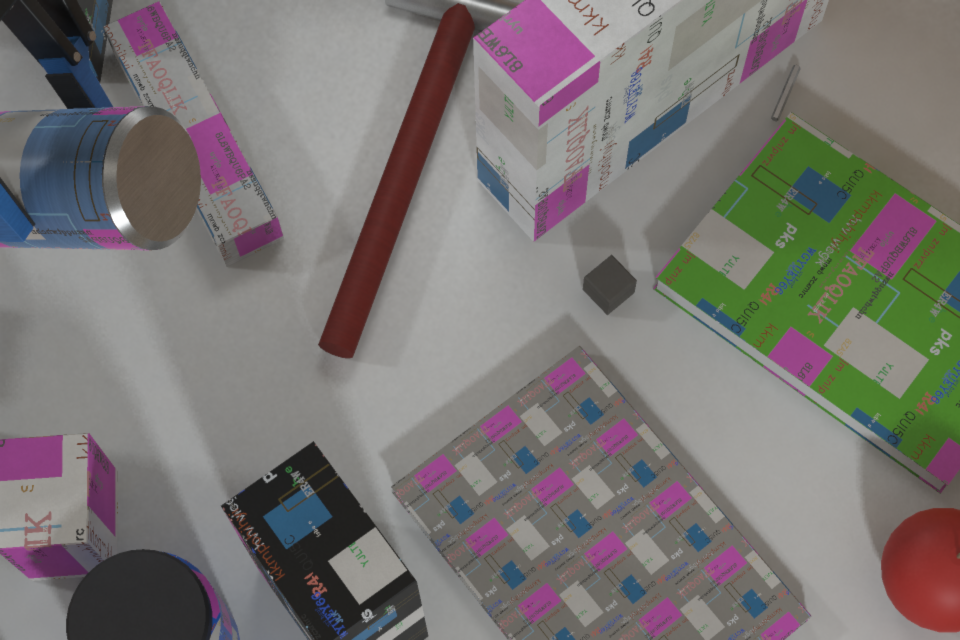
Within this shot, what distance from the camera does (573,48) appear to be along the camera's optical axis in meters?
1.014

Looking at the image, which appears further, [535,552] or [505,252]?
[505,252]

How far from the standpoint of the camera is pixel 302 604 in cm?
93.3

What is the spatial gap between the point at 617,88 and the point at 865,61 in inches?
10.06

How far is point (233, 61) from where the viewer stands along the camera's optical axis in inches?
48.67

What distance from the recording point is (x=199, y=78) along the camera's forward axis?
1.189m

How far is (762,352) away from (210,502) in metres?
0.372

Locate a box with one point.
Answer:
(220,154)

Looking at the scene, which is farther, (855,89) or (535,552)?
(855,89)

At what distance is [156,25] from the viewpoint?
1.204 m

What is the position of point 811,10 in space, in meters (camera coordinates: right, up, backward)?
(0.231, 0.216, -1.207)

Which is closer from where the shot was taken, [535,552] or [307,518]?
[307,518]

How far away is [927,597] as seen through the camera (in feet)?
3.388

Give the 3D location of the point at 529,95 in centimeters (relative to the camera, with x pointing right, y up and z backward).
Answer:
(2.9, 13.0, -100.3)

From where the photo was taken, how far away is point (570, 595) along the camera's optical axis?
108.0cm

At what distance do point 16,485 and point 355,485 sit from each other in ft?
0.706

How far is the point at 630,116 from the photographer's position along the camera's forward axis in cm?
112.0

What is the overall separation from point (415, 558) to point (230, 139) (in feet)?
1.017
